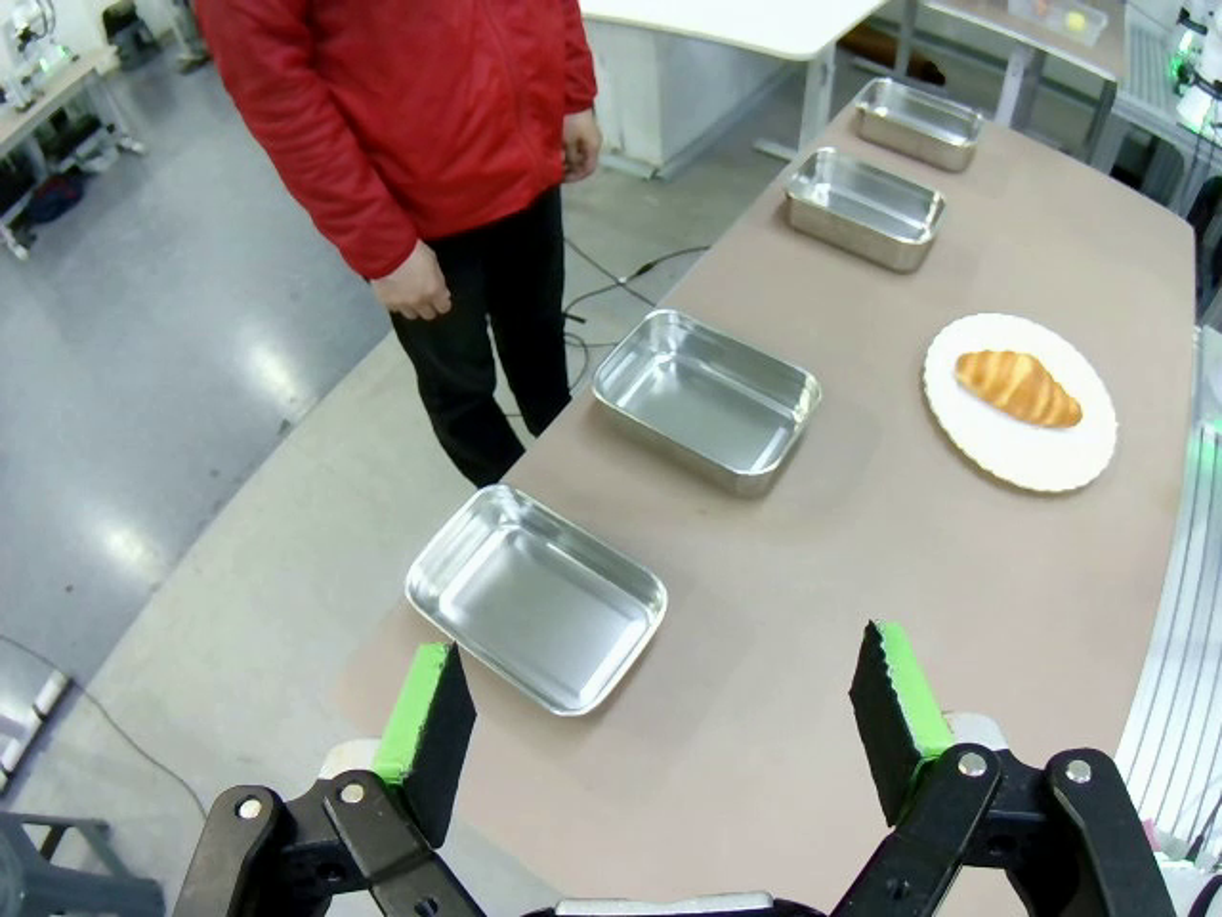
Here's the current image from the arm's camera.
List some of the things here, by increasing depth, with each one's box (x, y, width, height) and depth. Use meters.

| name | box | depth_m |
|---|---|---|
| white table | [458, 111, 735, 796] | 0.485 |
| rectangular metal tray | [405, 485, 261, 231] | 0.550 |
| white plate | [924, 313, 193, 180] | 0.583 |
| croissant | [957, 352, 126, 76] | 0.596 |
| rectangular metal tray | [594, 309, 227, 188] | 0.634 |
| rectangular metal tray | [787, 147, 158, 126] | 0.778 |
| rectangular metal tray | [855, 78, 130, 94] | 0.888 |
| white table | [905, 0, 222, 153] | 1.282 |

